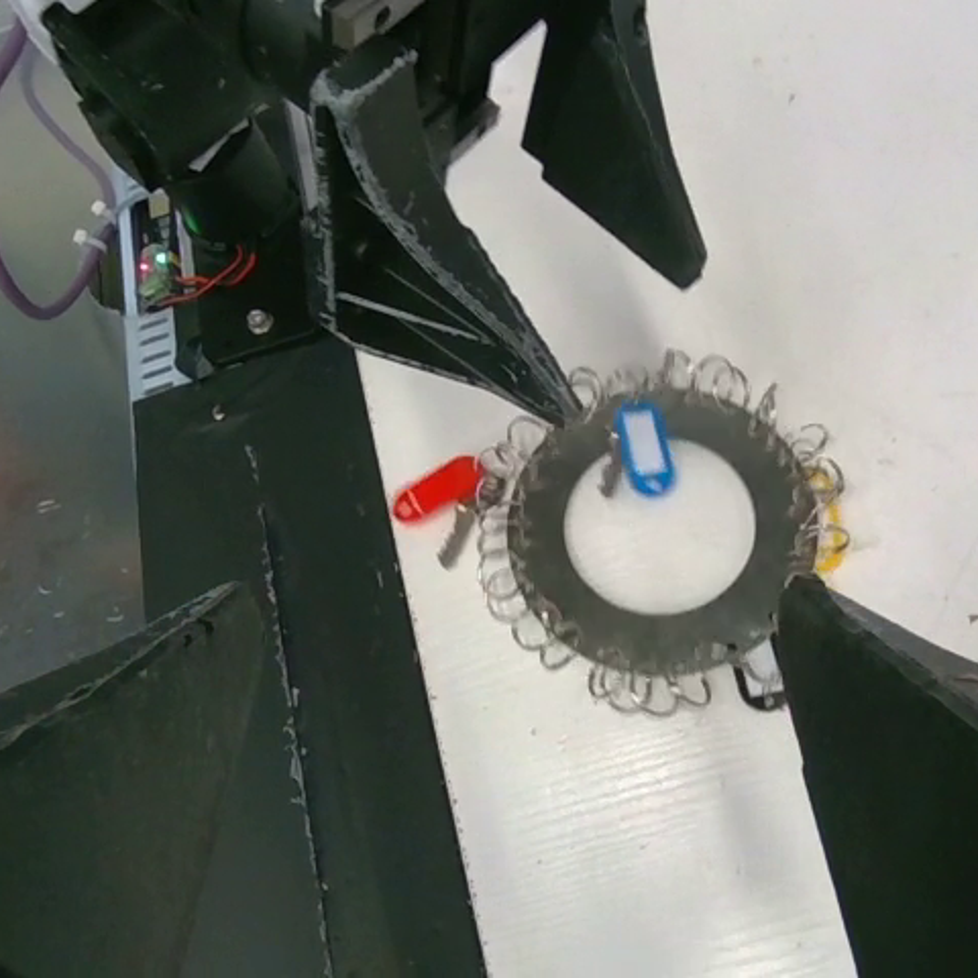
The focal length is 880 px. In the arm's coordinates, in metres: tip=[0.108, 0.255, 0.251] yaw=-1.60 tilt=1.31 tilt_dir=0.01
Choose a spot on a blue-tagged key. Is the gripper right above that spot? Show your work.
Blue-tagged key: at (646, 457)
Spot straight below the gripper: (612, 777)
Offset right in the picture: about 0.023 m
Offset up in the picture: about 0.143 m
Picture right, in the arm's axes = (cos(yaw), sin(yaw)) = (cos(-1.60), sin(-1.60)) = (-0.029, -1.000)
Picture up, in the arm's axes = (-sin(yaw), cos(yaw)) = (1.000, -0.029)
Move = offset right * picture right + offset up * picture up = 0.023 * (-0.029, -1.000) + 0.143 * (1.000, -0.029) = (0.142, -0.027) m
New position = tip + move = (0.108, 0.255) + (0.142, -0.027) = (0.250, 0.228) m
Distance to move = sqrt(0.142^2 + (-0.027)^2) = 0.145 m
Lined up (within 0.02 m)? 0.145 >= 0.02, so no
